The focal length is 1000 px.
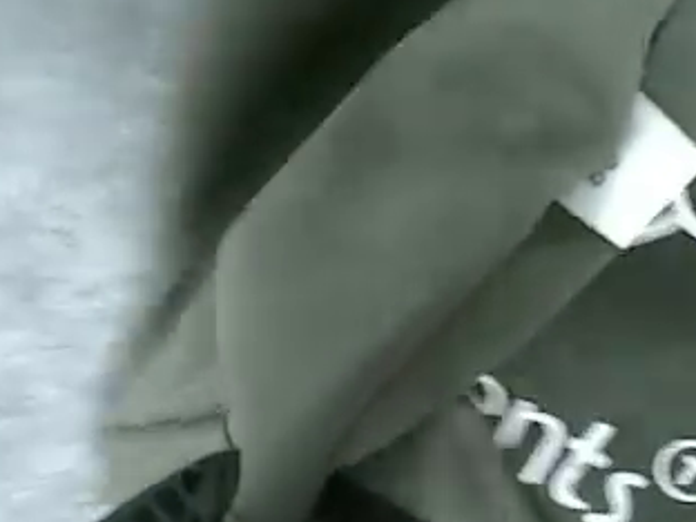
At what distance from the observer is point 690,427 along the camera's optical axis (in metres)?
0.187

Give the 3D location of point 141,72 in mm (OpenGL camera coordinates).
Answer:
(-42, 38, -206)

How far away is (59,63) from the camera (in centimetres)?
20.8

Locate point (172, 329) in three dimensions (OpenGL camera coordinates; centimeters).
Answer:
(-3.8, -1.5, -21.5)

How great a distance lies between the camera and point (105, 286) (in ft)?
0.721

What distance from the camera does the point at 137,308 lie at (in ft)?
0.723

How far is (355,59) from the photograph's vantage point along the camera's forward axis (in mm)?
188

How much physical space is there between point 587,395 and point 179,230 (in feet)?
0.293

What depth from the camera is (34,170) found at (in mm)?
215

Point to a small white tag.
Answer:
[625, 181]

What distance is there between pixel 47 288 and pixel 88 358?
0.018 meters

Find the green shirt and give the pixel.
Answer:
[458,284]

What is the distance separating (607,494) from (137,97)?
0.124 m

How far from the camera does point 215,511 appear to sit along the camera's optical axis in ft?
0.393

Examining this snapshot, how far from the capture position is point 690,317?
184 millimetres
